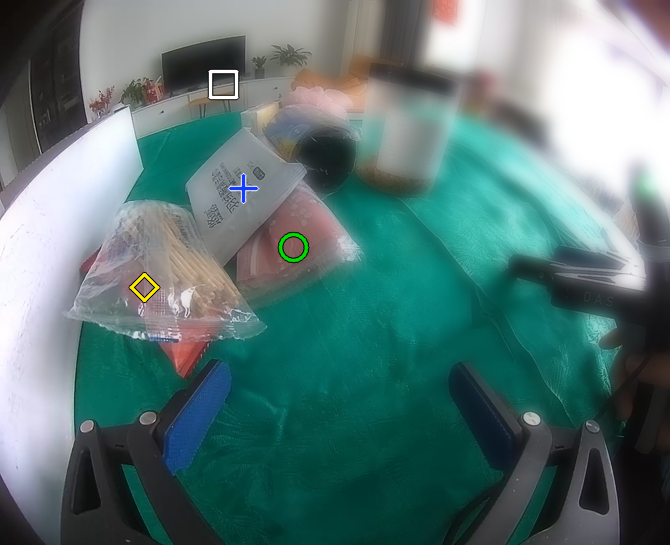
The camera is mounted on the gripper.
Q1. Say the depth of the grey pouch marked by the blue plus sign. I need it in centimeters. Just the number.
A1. 14.7

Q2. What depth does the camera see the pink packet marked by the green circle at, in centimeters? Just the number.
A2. 13.7

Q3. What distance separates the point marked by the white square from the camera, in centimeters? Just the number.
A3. 175.9

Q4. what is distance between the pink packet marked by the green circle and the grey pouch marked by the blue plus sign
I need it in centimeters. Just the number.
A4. 5.5

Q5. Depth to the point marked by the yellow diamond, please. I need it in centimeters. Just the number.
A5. 7.4

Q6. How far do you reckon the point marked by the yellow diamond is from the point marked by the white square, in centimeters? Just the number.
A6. 284.3

